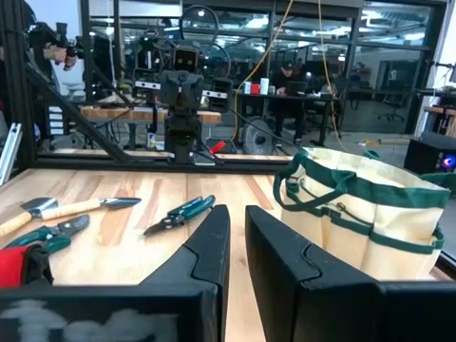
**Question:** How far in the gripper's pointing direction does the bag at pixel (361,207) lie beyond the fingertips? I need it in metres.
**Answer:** 0.177 metres

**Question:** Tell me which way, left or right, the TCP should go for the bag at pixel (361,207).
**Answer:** right

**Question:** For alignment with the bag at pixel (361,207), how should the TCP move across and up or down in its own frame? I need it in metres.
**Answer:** right: 0.136 metres, down: 0.086 metres

